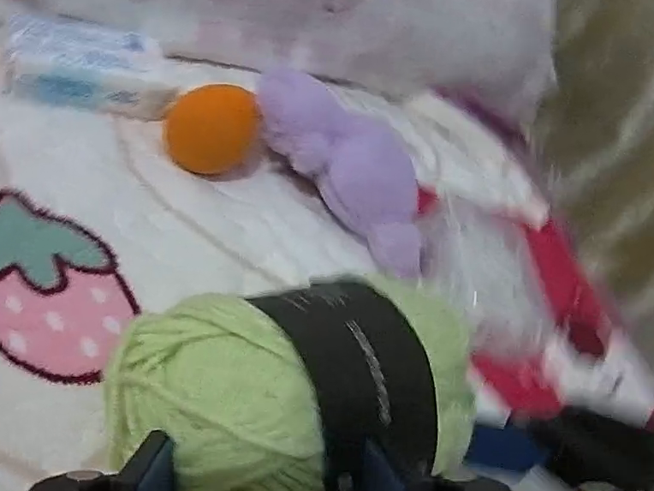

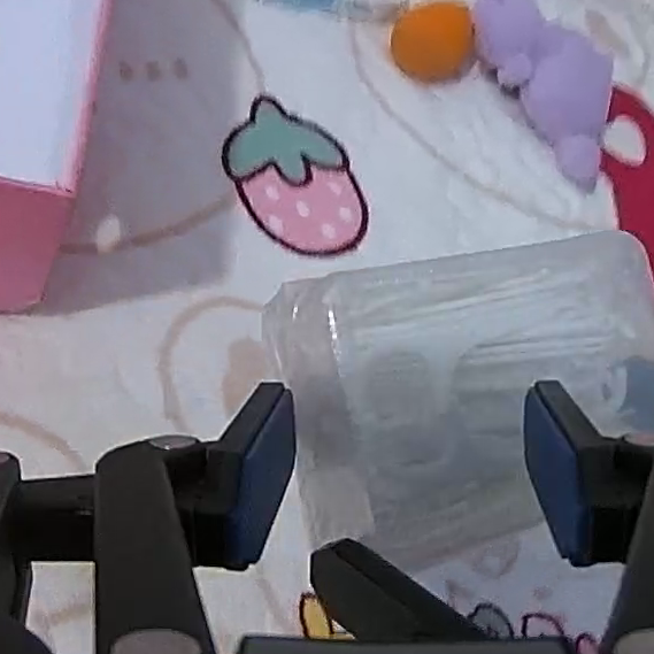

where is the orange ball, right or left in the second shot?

right

